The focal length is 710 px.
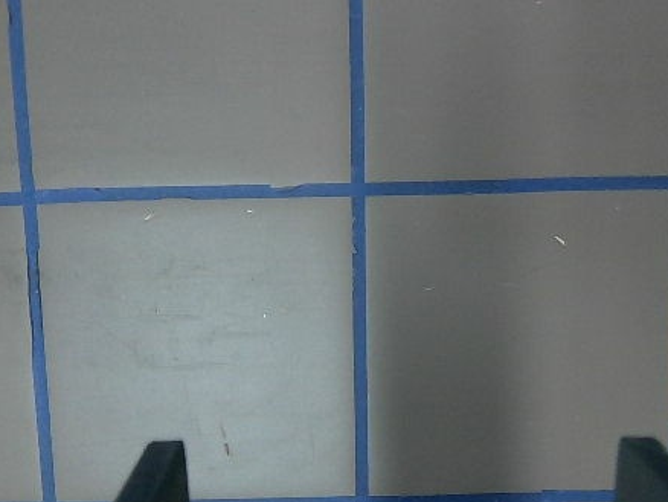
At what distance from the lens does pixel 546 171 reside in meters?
0.519

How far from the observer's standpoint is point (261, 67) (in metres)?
0.517

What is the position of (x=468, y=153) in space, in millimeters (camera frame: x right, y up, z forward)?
(98, 71, 519)

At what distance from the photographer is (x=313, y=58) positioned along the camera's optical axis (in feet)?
1.695

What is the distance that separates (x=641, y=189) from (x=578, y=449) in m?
0.198

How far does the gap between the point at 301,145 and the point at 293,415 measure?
20.0cm

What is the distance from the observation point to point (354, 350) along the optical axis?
20.56 inches

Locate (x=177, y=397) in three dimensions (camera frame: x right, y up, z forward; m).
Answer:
(-0.116, -0.109, 0.524)

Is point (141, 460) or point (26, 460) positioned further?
point (26, 460)

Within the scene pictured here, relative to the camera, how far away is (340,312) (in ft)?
1.712

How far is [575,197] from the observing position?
0.520 metres

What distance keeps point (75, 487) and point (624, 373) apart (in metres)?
0.420

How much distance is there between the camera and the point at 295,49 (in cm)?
51.7

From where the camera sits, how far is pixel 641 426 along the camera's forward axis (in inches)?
20.52

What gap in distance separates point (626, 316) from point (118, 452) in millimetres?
392

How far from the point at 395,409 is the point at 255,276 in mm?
144

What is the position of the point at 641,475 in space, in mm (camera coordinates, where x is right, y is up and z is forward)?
(55, -40, 125)

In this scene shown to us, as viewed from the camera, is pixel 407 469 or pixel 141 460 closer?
pixel 141 460

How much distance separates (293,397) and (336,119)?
0.678ft

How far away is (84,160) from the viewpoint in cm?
51.9

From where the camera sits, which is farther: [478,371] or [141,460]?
[478,371]
